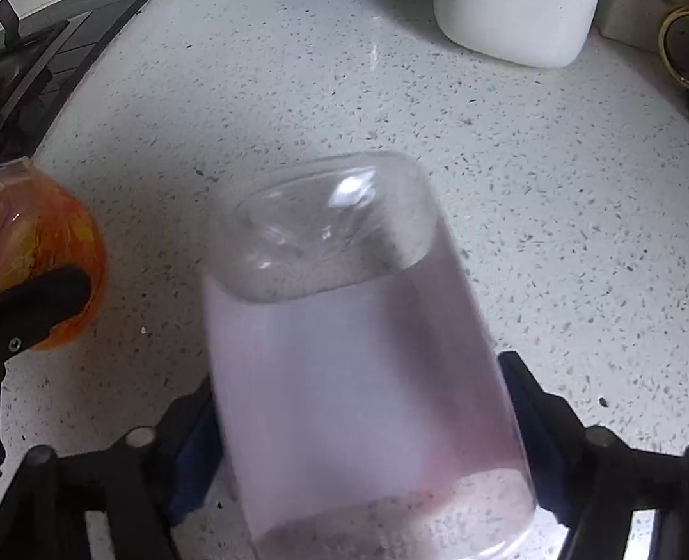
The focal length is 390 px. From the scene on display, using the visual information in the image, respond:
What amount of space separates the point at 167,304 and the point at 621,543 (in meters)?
0.152

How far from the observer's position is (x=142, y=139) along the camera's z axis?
173 millimetres

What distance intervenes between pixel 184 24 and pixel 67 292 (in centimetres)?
22.5

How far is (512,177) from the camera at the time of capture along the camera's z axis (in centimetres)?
14.6

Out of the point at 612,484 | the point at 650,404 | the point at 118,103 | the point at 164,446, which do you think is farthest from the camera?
the point at 118,103

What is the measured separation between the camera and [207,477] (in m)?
0.085

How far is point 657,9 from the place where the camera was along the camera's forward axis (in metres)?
0.152

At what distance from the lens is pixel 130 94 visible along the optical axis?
0.626 feet

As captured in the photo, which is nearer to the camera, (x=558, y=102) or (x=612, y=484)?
(x=612, y=484)

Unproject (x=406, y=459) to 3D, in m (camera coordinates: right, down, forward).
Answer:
(0.012, 0.038, 0.075)

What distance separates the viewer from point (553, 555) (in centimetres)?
9.2

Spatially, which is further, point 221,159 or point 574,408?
point 221,159

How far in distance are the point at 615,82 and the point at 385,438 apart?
22.8 centimetres

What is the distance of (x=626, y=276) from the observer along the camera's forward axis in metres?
0.125

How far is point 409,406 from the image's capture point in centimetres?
8.1

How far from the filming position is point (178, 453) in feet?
0.248

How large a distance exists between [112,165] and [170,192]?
48 mm

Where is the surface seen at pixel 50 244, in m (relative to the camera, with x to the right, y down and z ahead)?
(-0.089, -0.009, 0.093)

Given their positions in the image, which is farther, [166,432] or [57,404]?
[57,404]

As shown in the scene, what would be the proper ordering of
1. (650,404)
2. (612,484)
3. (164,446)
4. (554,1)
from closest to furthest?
(612,484)
(164,446)
(650,404)
(554,1)

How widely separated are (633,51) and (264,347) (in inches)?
11.45

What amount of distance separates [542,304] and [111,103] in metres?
0.250

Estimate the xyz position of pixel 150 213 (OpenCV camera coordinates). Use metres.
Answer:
(-0.085, -0.028, 0.154)
